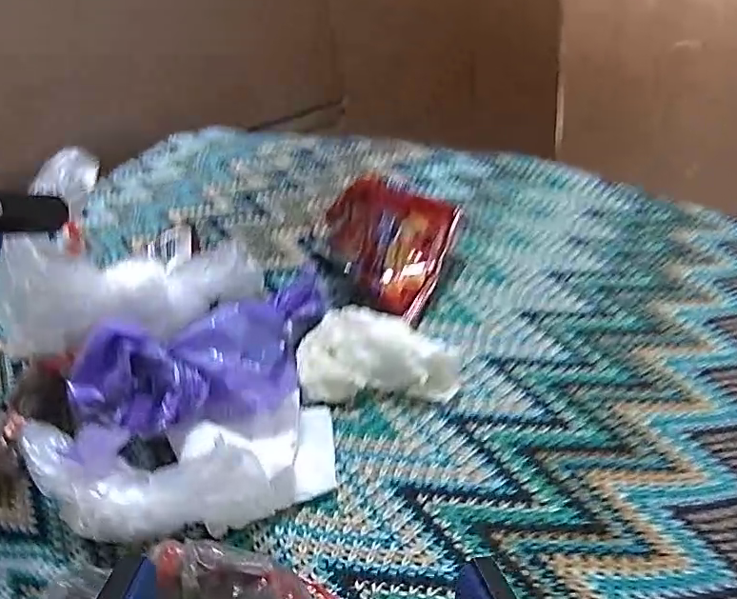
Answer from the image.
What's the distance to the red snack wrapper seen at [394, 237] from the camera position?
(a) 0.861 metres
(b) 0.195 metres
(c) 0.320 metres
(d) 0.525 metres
(c) 0.320 metres

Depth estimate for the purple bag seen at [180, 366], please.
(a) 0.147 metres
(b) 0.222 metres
(b) 0.222 metres

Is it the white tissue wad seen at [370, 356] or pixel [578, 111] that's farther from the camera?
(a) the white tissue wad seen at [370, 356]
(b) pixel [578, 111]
(b) pixel [578, 111]

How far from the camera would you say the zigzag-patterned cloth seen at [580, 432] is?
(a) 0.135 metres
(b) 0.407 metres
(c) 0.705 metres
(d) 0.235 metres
(d) 0.235 metres

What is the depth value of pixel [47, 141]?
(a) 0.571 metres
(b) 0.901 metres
(a) 0.571 metres

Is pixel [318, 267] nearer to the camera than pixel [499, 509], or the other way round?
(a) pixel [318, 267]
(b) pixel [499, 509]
(b) pixel [499, 509]

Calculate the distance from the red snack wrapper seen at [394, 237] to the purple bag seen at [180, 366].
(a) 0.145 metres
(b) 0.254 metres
(a) 0.145 metres

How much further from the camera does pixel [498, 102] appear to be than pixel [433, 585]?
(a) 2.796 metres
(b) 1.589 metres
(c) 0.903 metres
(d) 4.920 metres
(c) 0.903 metres

